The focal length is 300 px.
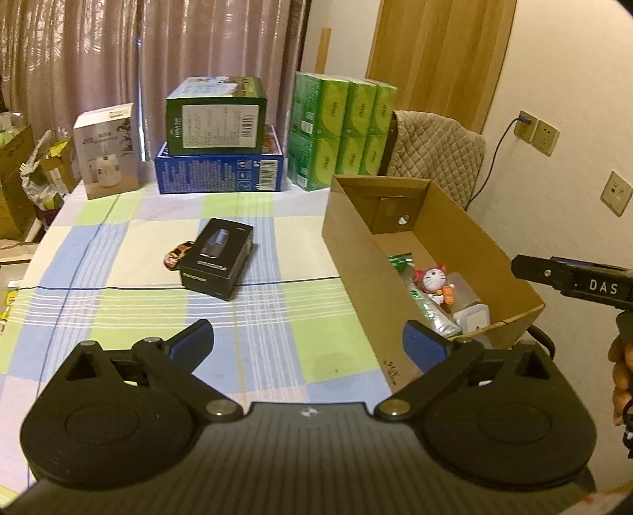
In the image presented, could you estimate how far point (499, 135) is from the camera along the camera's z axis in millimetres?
817

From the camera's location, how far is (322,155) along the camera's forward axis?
647 mm

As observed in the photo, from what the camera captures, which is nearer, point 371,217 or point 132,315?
point 132,315

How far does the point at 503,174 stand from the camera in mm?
830

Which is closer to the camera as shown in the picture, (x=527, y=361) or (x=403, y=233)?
(x=527, y=361)

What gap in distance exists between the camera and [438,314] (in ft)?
1.289

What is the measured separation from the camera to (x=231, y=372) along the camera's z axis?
33.2 cm

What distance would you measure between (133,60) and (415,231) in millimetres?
1493

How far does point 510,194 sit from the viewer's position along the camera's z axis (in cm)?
81.2

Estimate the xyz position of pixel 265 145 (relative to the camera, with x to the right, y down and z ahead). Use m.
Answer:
(-0.101, -0.241, 0.639)

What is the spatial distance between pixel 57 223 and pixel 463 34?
1.197m

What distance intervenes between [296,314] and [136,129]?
52.4 cm

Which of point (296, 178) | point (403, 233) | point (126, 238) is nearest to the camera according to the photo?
point (126, 238)

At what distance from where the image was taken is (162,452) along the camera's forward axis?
1.65 inches

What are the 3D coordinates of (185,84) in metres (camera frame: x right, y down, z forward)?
(-0.294, -0.397, 0.575)

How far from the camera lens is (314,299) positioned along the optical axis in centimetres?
44.6

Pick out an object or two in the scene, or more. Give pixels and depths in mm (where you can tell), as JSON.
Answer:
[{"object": "green box", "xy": [216, 118], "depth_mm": 519}, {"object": "small red-and-yellow toy car", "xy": [178, 253]}, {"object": "white appliance carton", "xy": [107, 150], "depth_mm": 494}, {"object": "white lidded container", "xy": [473, 317], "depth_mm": 378}, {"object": "black product box", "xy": [218, 257], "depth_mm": 419}, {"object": "blue box", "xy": [222, 170], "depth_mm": 595}]

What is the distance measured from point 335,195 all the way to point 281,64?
46.49 inches
